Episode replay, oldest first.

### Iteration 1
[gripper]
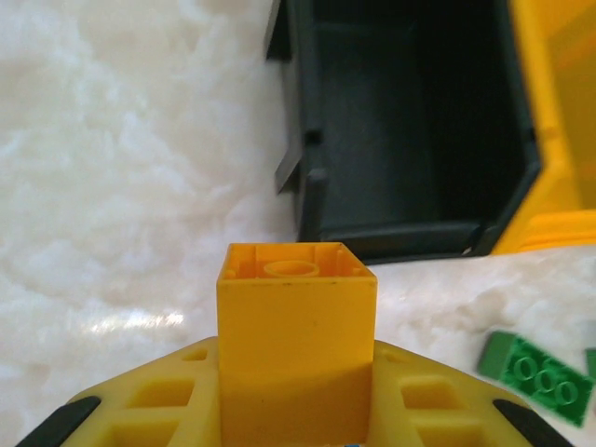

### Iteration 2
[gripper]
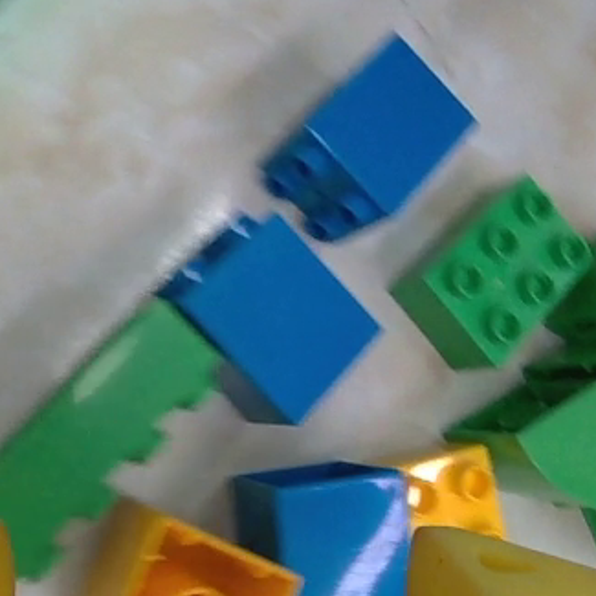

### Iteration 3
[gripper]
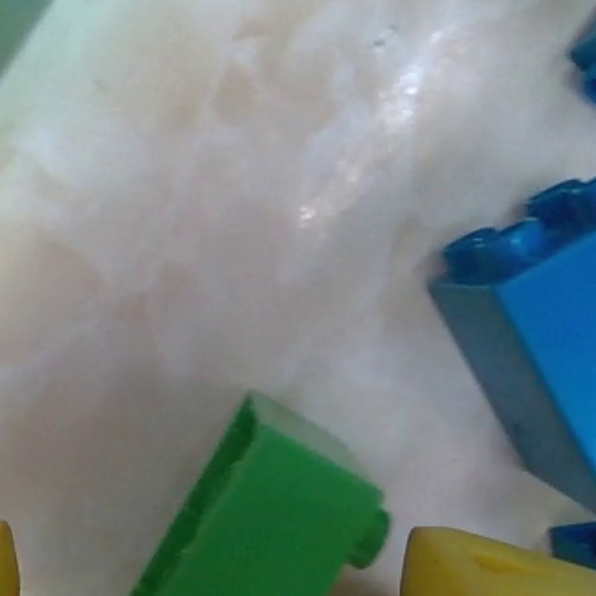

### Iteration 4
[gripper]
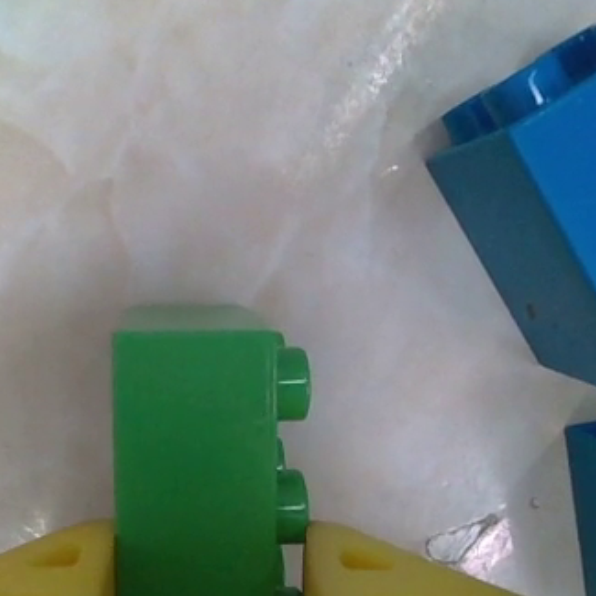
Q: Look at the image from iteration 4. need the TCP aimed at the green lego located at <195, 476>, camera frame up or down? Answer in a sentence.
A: In the wrist camera frame, the gripper points at the green lego located at <195, 476> by going up.
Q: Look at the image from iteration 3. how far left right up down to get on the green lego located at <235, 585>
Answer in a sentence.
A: For the TCP to aim directly at the green lego located at <235, 585>, the required in-plane correction is 0.4 cm right and 0.9 cm down.
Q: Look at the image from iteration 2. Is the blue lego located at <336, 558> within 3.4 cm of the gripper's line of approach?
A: no
